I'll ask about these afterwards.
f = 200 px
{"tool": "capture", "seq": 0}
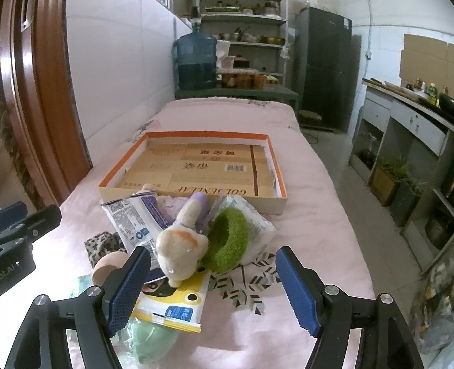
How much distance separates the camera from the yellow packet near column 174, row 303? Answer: approx. 14.9 cm
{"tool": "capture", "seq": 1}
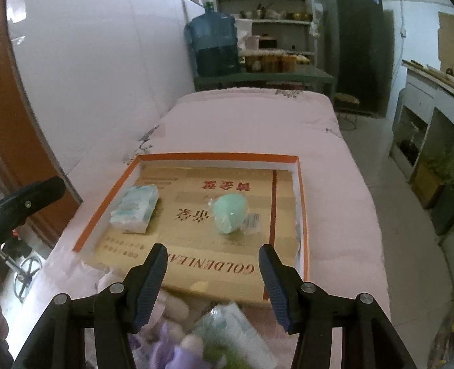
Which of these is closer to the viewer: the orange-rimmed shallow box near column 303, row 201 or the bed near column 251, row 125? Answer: the orange-rimmed shallow box
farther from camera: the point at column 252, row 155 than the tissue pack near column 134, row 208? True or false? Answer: true
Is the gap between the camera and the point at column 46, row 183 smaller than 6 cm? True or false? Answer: false
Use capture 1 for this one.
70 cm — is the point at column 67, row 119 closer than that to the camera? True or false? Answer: true
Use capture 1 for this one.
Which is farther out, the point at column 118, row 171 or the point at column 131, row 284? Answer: the point at column 118, row 171
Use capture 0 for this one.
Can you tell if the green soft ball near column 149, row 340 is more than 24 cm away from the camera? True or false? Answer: false
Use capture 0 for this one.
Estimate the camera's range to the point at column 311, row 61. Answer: approx. 177.3 cm
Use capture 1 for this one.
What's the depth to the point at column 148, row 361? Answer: approx. 11.7 cm
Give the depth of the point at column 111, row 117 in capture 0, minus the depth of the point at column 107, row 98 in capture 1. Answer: 7.2 cm
